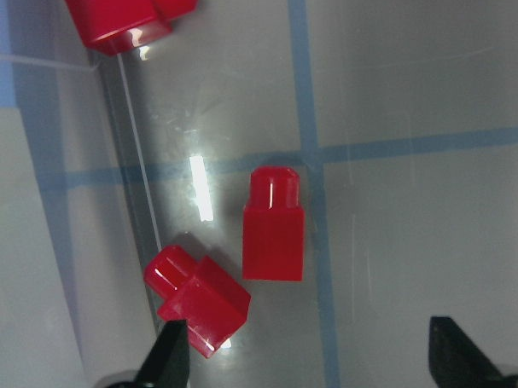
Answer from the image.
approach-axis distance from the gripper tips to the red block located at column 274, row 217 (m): 0.042
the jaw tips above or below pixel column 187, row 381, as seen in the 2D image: above
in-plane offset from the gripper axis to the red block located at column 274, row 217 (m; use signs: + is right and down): [-0.013, -0.037]
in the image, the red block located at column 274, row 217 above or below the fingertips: above
